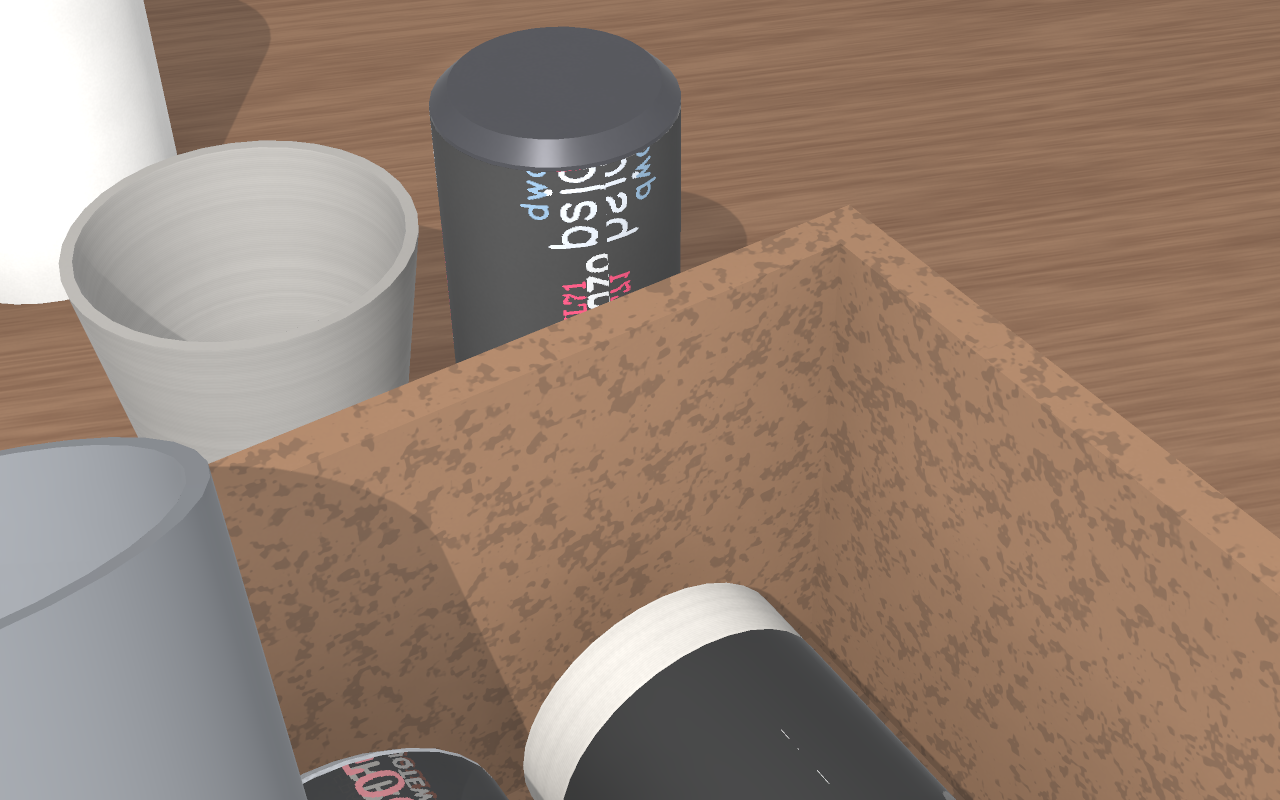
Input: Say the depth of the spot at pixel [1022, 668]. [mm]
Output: Approx. 351 mm
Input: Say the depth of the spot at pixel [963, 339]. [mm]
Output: Approx. 327 mm
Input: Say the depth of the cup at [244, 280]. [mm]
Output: Approx. 462 mm
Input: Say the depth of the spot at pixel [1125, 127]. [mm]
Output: Approx. 599 mm
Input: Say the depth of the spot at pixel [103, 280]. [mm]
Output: Approx. 427 mm
